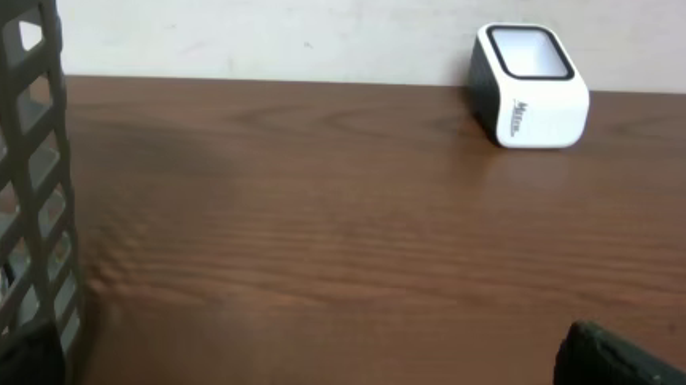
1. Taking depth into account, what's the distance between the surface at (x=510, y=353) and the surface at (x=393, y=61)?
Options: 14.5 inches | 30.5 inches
14.5 inches
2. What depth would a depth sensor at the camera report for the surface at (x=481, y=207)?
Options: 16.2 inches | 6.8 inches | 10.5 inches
16.2 inches
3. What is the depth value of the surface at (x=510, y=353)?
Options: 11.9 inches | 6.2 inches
11.9 inches
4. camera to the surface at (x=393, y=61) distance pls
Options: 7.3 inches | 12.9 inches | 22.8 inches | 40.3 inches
22.8 inches
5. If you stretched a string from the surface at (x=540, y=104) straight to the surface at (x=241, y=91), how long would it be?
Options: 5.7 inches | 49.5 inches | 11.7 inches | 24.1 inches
11.7 inches
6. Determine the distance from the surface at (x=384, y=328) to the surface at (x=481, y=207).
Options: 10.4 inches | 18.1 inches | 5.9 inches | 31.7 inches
5.9 inches
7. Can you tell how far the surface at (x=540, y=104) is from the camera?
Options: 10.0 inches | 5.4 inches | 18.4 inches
18.4 inches
